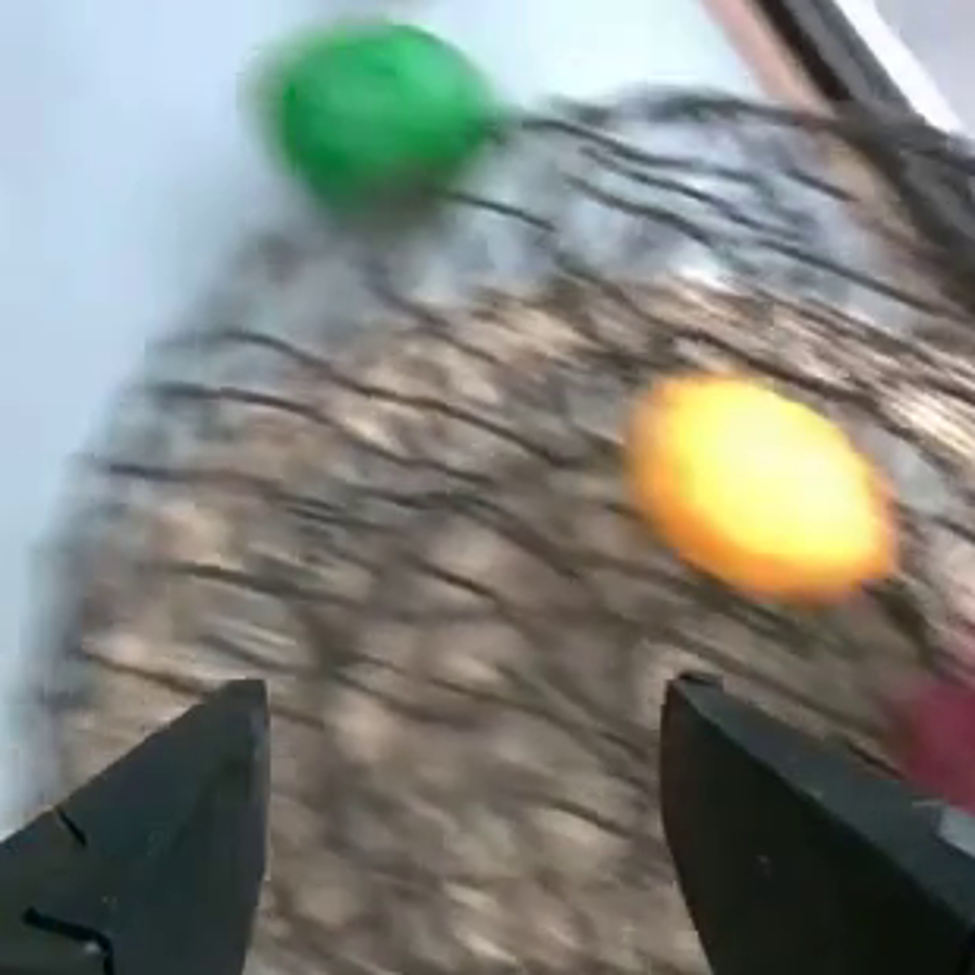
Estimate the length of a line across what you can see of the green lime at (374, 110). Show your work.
True size ~ 7.6 cm
Endpoints: (272, 136), (485, 83)
Size in the image = sqrt((485 - 272)**2 + (136 - 83)**2) = 219 px
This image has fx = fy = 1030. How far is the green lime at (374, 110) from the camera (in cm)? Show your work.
Distance = focal length * true size / size in the image = 1030 * 7.6 / 219 = 35.7 cm
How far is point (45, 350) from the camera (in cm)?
38.6
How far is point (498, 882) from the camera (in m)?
0.312
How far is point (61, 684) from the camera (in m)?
0.345
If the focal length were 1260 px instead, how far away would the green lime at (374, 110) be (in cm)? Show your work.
Distance = focal length * true size / size in the image = 1260 * 7.6 / 219 = 43.7 cm
